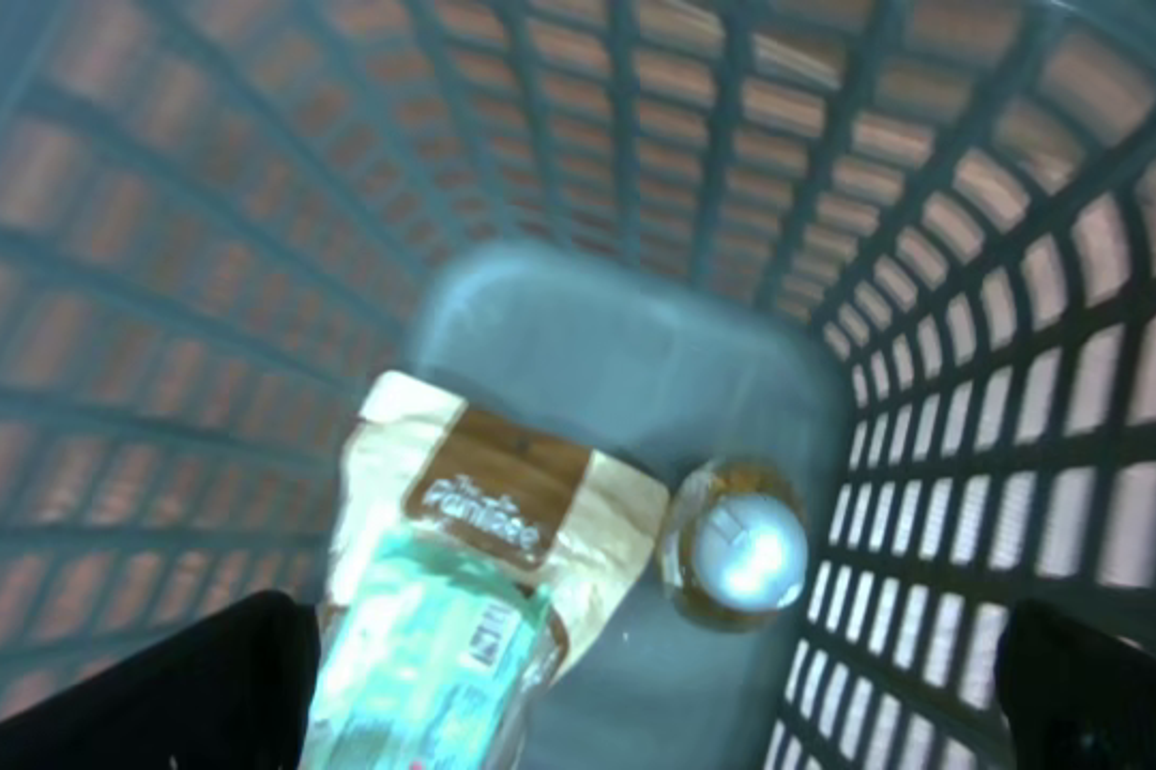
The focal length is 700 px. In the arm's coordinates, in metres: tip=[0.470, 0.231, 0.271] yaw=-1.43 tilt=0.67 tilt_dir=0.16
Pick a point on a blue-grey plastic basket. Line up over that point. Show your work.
Blue-grey plastic basket: pixel (889, 242)
Where the gripper would land: (644, 562)
Offset right in the picture ≈ 0.088 m
Offset up in the picture ≈ 0.118 m
Picture right, in the arm's axes = (cos(yaw), sin(yaw)) = (cos(-1.43), sin(-1.43)) = (0.140, -0.990)
Picture up, in the arm's axes = (-sin(yaw), cos(yaw)) = (0.990, 0.140)
Move = offset right × picture right + offset up × picture up = 0.088 × (0.140, -0.990) + 0.118 × (0.990, 0.140) = (0.129, -0.071) m
New position = tip + move = (0.470, 0.231) + (0.129, -0.071) = (0.599, 0.160) m
Distance to move = √(0.129² + (-0.071)²) = 0.147 m
Lined up already (within 0.02 m)? 0.147 ≥ 0.02, so no
